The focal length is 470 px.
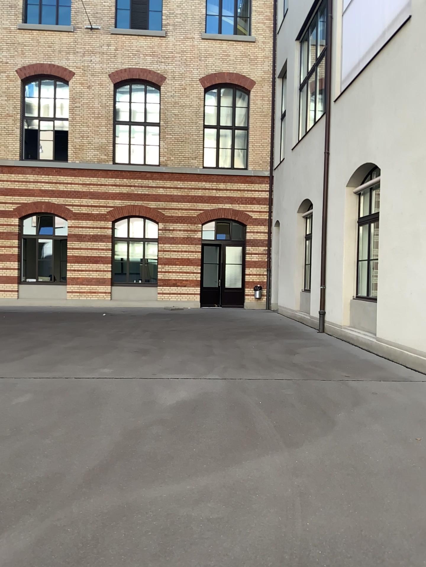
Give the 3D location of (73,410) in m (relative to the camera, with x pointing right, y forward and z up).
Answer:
(-1.31, 4.42, -1.20)

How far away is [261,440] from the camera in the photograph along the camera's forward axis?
3756 mm

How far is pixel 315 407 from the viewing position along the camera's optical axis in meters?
4.63

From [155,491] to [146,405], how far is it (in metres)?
1.75

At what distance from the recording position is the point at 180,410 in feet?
14.7

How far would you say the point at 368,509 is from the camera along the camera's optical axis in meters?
2.70

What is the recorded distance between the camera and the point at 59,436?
12.4 feet

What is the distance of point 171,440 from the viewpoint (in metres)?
3.72

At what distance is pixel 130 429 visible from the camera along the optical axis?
3953mm

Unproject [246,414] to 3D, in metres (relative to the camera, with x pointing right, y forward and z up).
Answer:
(0.30, 4.41, -1.23)

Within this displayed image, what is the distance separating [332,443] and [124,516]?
1.81 metres

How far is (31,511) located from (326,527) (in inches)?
63.9

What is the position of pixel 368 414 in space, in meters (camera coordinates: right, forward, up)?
(1.46, 4.49, -1.26)

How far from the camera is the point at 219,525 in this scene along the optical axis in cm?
254

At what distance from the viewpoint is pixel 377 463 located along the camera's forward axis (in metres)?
3.35
